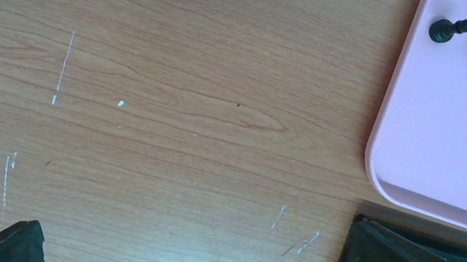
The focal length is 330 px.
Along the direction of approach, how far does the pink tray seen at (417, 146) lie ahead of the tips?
13.2 cm
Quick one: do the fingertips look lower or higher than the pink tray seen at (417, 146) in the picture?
lower
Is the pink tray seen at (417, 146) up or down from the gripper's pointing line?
down
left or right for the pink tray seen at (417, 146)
right
